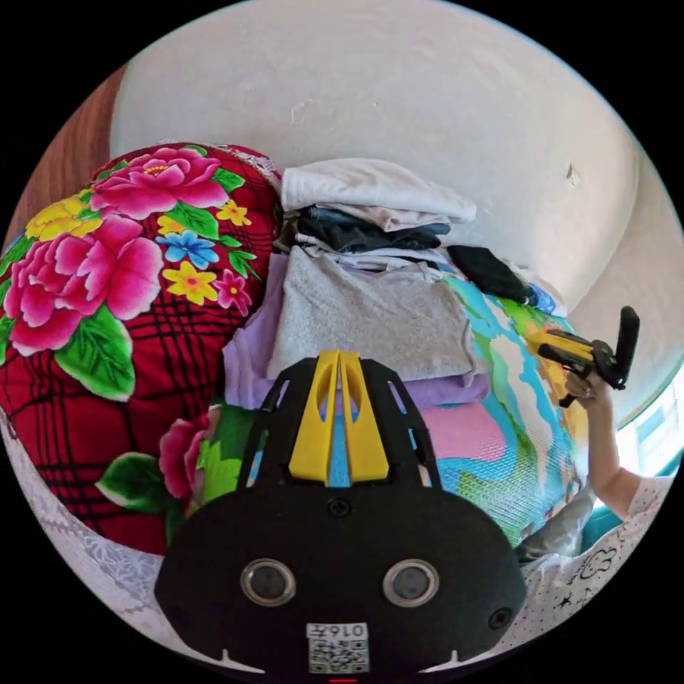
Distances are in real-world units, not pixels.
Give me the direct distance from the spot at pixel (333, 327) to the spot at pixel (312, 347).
~0.042 m
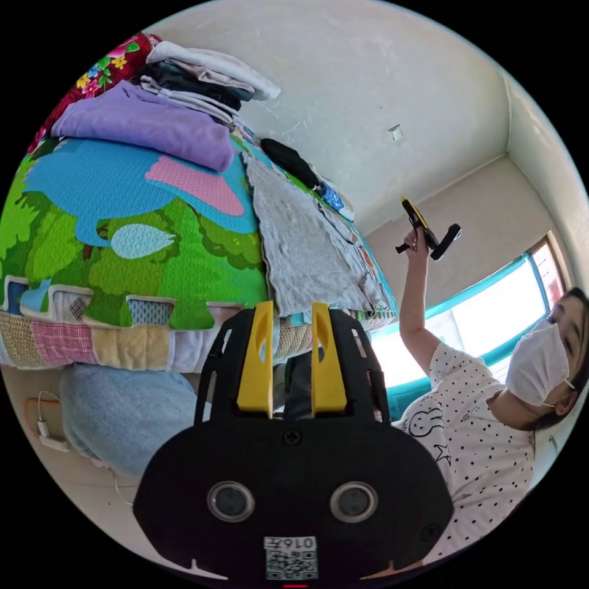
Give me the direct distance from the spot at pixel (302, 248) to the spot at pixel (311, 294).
~0.118 m
